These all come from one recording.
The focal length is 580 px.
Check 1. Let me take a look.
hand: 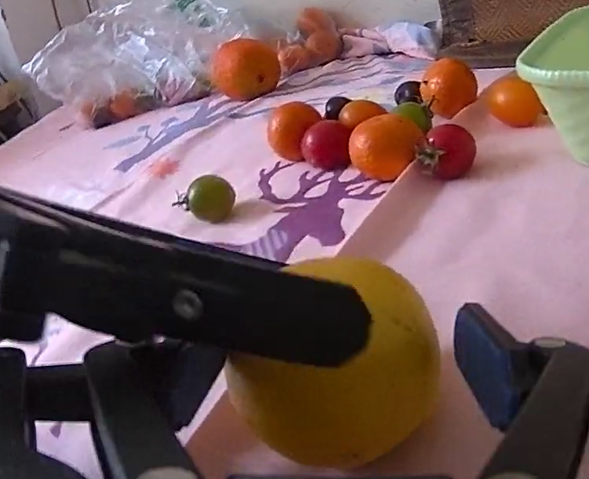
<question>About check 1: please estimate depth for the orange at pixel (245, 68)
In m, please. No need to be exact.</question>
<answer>0.54</answer>
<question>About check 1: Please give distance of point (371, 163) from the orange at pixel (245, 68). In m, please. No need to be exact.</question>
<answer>0.27</answer>
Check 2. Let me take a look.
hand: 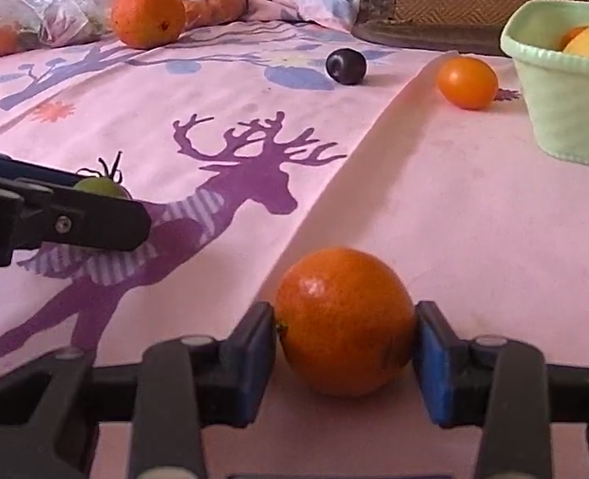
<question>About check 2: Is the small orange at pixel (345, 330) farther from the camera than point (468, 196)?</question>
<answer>No.</answer>
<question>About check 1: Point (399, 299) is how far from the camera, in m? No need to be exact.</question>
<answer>0.14</answer>
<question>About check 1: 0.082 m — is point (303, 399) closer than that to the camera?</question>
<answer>No.</answer>
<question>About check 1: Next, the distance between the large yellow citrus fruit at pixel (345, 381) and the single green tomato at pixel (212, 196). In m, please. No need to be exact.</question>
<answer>0.23</answer>
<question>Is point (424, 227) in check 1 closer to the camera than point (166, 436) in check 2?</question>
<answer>No.</answer>
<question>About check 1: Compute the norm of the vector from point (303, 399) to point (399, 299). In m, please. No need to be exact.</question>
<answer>0.03</answer>
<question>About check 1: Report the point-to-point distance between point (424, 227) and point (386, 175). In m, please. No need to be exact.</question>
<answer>0.06</answer>
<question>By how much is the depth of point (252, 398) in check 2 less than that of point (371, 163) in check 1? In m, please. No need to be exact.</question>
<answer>0.21</answer>
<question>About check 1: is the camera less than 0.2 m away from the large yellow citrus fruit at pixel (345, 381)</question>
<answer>Yes.</answer>
